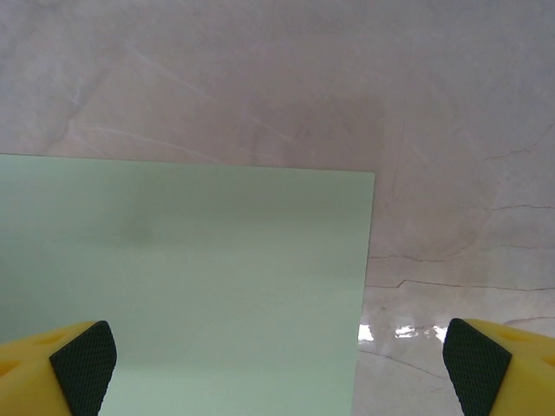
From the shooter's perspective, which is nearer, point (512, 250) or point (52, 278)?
point (512, 250)

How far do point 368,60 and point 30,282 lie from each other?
0.155 metres

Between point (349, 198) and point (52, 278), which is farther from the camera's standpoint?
point (52, 278)

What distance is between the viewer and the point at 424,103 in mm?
101

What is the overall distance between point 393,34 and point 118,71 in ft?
0.293

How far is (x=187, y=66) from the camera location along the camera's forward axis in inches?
4.35

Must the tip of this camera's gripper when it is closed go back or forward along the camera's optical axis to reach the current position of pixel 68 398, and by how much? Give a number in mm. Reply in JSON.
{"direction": "back", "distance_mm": 18}

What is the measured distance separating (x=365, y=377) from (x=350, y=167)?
7.7cm

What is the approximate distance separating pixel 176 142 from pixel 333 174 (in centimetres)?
5.4

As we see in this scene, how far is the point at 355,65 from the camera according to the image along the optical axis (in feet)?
0.335

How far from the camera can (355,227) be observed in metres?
0.112

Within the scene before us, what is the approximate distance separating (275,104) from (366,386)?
4.15 inches

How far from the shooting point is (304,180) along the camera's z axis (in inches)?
4.41

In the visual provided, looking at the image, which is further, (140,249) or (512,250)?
(140,249)

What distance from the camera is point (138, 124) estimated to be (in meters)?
0.118

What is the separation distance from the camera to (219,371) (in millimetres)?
134

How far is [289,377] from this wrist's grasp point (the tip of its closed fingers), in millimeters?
46

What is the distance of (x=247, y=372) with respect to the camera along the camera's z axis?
0.132 metres

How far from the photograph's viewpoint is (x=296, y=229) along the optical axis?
11.6 cm

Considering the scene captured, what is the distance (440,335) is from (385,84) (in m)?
0.085

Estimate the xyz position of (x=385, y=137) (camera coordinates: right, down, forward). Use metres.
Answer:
(0.035, -0.022, 0.105)

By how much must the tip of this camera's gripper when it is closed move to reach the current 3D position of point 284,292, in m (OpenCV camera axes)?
(0.003, -0.005, 0.029)

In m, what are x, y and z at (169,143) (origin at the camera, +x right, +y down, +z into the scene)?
(-0.036, -0.023, 0.117)

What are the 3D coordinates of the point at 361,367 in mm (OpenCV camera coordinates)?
(32, 58, 123)

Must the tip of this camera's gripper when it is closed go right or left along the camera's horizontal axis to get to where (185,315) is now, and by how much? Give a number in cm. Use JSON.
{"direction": "left", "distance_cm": 3.6}
